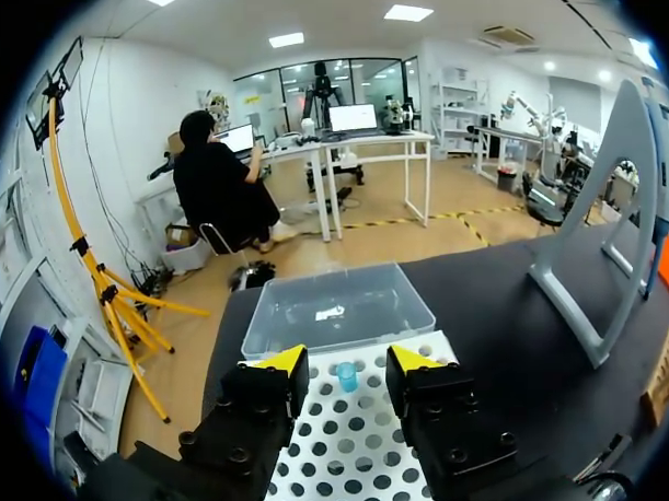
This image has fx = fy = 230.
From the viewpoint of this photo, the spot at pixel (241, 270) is 1.6 m away.
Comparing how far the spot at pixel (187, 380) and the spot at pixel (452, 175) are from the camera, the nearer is the spot at pixel (187, 380).
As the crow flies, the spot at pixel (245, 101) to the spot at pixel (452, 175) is 4.8 m.
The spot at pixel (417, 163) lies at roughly 3.4 m from the camera.
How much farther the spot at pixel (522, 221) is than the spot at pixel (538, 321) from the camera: 1.6 m.
